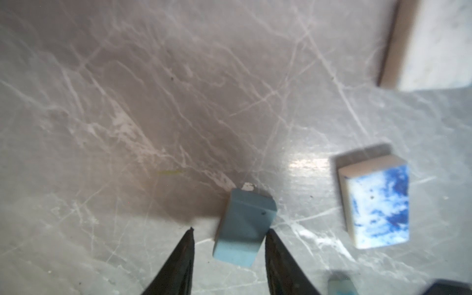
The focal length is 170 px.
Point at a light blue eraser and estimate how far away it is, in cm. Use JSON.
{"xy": [251, 209], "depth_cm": 8.5}
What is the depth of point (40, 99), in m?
0.08
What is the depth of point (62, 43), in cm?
7.1
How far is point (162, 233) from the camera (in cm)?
10.9
